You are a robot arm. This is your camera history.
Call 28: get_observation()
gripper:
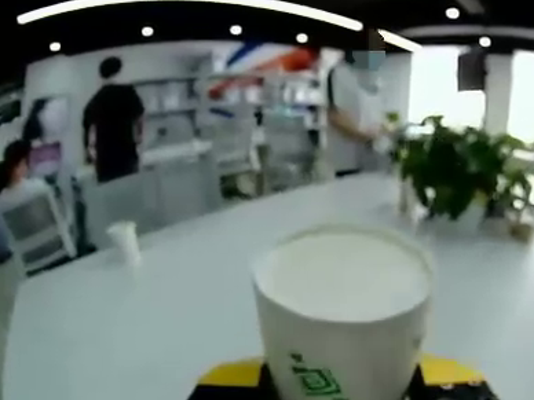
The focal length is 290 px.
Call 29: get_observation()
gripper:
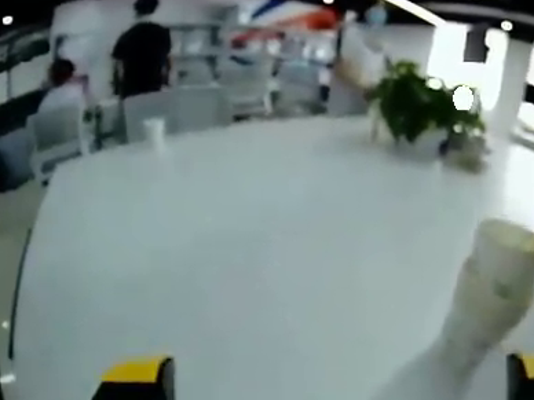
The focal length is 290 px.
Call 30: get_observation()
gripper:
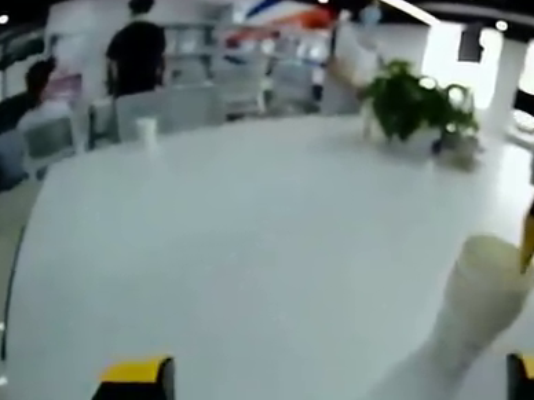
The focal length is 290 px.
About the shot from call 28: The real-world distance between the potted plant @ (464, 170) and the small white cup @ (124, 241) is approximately 80.3 centimetres.
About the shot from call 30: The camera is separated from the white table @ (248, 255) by 39.0 centimetres.
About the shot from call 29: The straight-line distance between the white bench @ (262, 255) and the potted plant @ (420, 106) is 66.6 centimetres.
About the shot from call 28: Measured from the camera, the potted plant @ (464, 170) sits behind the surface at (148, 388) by 24.1 centimetres.
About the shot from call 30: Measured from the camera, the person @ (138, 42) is 195.0 centimetres away.
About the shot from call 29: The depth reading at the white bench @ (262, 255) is 39.1 centimetres.
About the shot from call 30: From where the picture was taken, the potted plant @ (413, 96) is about 72.2 centimetres away.
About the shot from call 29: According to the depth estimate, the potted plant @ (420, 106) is 74.2 centimetres from the camera.
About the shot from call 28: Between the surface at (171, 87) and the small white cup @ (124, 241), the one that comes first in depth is the small white cup @ (124, 241).
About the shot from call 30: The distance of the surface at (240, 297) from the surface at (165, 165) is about 50.4 centimetres.
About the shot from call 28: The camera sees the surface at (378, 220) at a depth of 75.5 centimetres.
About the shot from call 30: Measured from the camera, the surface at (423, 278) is 33.6 centimetres away.
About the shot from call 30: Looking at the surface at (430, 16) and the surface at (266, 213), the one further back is the surface at (430, 16).
